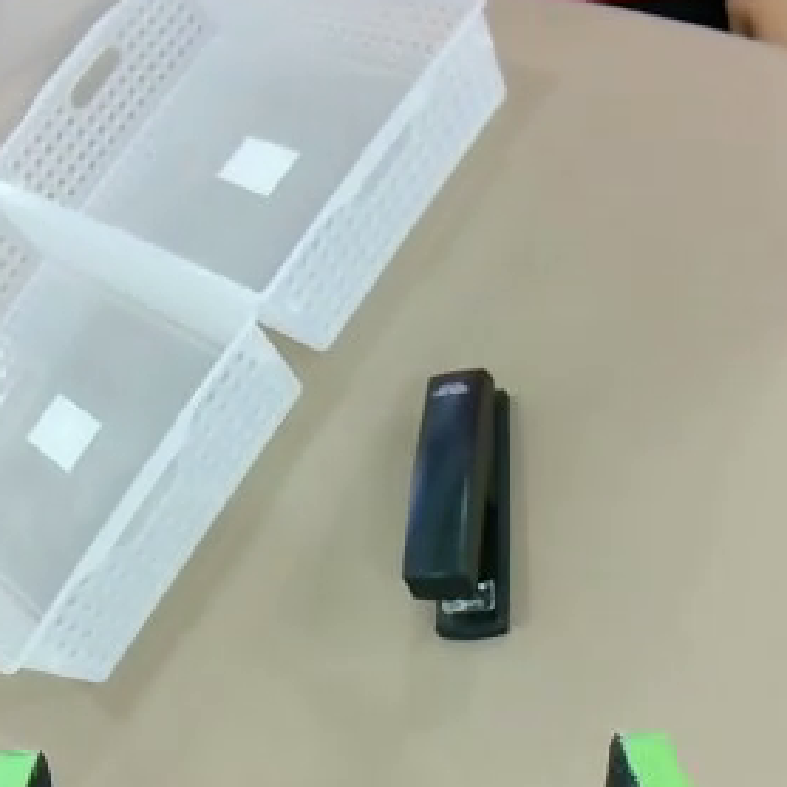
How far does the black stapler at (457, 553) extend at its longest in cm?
Roughly 11.9cm at its longest.
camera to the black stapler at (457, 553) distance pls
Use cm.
Its depth is about 40.9cm.
